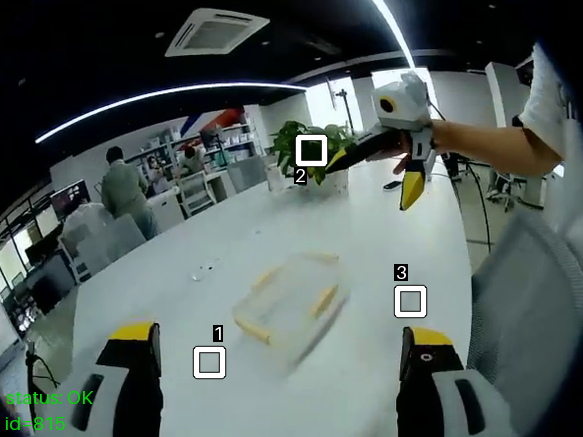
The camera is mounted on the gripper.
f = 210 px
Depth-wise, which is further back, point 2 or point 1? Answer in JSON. {"estimate": "point 2"}
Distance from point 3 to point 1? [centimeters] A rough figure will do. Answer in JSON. {"estimate_cm": 34}
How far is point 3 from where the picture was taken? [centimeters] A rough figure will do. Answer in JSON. {"estimate_cm": 29}
